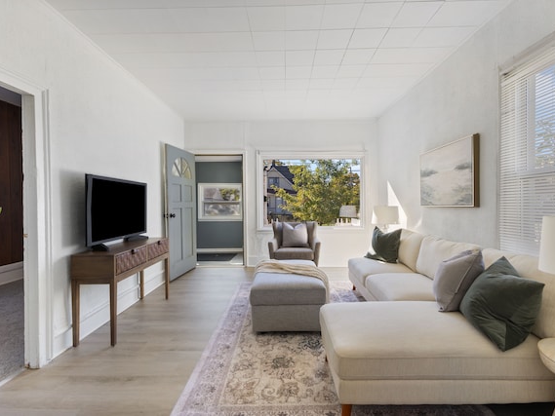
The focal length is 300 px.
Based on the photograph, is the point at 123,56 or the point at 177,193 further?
the point at 177,193

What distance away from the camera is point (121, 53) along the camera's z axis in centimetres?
307

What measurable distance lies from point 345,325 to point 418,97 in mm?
3261

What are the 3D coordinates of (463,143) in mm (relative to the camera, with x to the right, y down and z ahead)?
(1767, -611, 2866)

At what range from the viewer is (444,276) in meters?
2.12

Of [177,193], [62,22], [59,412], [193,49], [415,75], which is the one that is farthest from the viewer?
[177,193]

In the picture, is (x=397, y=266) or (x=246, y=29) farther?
(x=397, y=266)

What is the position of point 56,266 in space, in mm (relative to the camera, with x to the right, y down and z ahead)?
(-1774, 468, 2439)

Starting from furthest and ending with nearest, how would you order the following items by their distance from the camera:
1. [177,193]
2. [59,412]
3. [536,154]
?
1. [177,193]
2. [536,154]
3. [59,412]

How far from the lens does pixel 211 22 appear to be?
101 inches

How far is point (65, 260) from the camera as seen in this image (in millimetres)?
2558

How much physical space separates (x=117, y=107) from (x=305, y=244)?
10.7 ft

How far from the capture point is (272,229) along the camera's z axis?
5.54 metres

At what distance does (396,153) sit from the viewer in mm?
4682

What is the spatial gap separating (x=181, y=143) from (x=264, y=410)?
15.4 ft

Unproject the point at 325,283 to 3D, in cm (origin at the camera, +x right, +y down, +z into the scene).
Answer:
(47, 73, 296)

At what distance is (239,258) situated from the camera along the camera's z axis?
665 cm

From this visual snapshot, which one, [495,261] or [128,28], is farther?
[128,28]

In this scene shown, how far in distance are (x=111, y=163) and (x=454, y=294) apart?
3.39 m

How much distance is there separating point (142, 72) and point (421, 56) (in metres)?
3.10

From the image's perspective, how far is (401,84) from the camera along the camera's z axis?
3949 mm

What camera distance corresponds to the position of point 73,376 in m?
2.14

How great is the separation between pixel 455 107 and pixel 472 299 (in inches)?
82.2
